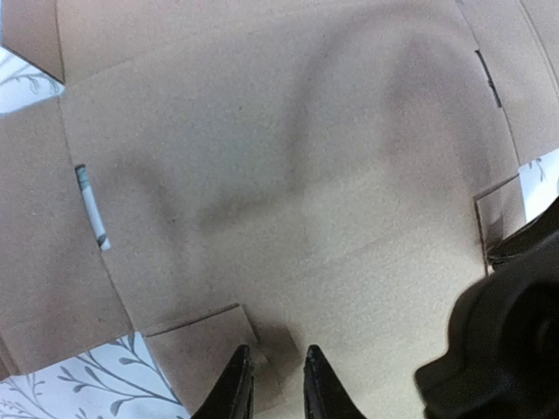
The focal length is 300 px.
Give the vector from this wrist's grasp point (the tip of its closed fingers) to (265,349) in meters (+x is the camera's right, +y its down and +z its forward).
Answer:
(-0.004, -0.002, 0.003)

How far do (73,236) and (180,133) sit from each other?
51 millimetres

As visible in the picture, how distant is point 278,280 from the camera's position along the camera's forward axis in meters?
0.10

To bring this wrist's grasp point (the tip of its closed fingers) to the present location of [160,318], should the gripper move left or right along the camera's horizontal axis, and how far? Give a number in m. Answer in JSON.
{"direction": "left", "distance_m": 0.039}

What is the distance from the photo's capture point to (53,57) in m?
0.08

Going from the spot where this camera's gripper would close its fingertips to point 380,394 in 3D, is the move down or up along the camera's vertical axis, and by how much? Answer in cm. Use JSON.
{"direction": "down", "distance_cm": 2.8}

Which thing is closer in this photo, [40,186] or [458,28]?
[40,186]

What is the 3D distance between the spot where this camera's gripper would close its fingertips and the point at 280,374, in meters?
0.01

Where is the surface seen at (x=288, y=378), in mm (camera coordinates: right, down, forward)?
(4, 64, 97)

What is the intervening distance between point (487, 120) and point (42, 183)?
0.18m

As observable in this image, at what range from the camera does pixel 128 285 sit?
0.09m

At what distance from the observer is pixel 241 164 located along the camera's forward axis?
0.09m

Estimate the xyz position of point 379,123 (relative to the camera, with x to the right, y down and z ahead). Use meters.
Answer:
(0.036, -0.029, 0.098)

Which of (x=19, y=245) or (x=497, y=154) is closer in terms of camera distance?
(x=19, y=245)

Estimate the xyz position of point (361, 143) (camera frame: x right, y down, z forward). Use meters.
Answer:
(0.029, -0.021, 0.098)

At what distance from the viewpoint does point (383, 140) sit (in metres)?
0.10

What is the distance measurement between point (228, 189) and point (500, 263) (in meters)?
0.12

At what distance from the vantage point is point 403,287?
102 mm

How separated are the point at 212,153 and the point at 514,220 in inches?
5.36

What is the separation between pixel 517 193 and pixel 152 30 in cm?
16.9

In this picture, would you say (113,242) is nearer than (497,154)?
Yes

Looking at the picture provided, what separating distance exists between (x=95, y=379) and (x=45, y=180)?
7.7cm

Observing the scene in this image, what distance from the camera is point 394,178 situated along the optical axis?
0.327ft

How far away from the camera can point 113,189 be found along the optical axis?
0.281 ft

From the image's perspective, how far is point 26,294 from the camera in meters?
0.08
